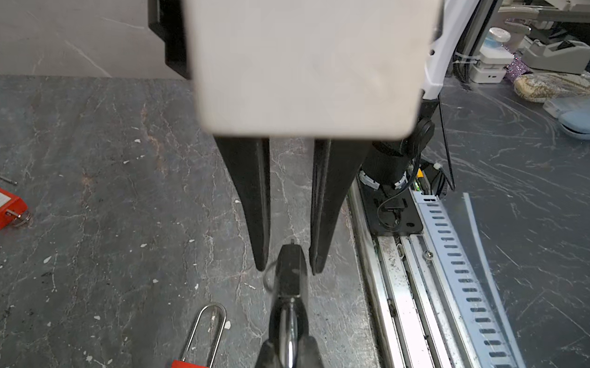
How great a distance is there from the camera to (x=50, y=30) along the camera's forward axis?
612 millimetres

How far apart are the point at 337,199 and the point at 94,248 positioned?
36.7cm

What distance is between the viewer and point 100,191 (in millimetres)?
432

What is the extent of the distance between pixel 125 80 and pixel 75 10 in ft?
0.48

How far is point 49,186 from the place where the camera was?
16.96 inches

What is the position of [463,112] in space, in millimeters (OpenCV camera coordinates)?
(324, -129, 611)

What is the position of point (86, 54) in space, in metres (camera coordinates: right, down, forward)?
(-0.440, -0.254, 0.651)

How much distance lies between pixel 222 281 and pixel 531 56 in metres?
0.79

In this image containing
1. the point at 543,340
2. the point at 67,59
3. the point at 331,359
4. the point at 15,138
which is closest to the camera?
the point at 331,359

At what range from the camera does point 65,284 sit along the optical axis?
342 millimetres

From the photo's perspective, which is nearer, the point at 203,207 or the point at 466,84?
the point at 203,207

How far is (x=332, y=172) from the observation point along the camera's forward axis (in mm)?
113

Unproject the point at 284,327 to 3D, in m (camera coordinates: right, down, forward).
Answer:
(-0.003, 0.039, 0.091)

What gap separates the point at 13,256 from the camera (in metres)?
0.36

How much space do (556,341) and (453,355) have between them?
11.7 centimetres

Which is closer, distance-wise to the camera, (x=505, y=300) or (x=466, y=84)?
(x=505, y=300)

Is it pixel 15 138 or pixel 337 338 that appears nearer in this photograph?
pixel 337 338

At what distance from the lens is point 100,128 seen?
517 millimetres

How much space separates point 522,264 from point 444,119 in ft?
0.94

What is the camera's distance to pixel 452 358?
12.51 inches

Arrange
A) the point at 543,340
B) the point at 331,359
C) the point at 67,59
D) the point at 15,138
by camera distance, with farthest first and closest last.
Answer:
1. the point at 67,59
2. the point at 15,138
3. the point at 543,340
4. the point at 331,359

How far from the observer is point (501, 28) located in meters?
0.73

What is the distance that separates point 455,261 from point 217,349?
0.29m
